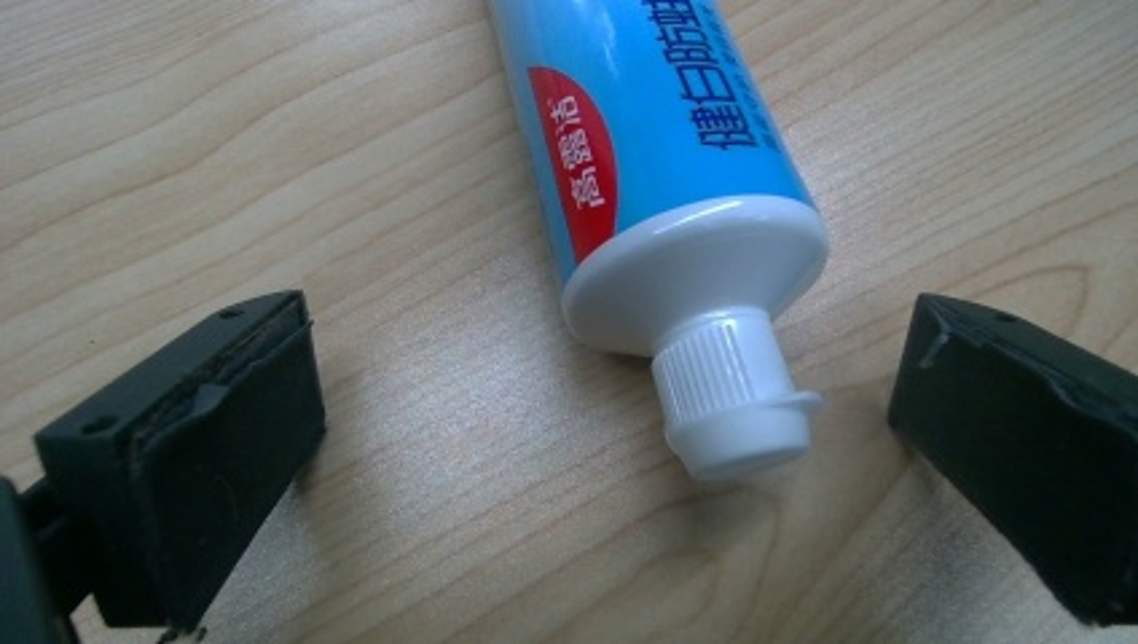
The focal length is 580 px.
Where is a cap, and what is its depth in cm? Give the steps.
Position in the image: (736, 411)
Endpoints: (707, 318), (761, 467)
Span in pixels = sqrt((761 - 707)^2 + (467 - 318)^2) = 158 px
True span ≈ 1.9 cm
Depth = focal length * true span / span in pixels = 580 * 1.9 / 158 = 7.0 cm
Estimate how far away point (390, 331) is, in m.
0.101
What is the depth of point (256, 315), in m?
0.073
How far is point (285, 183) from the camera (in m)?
0.113
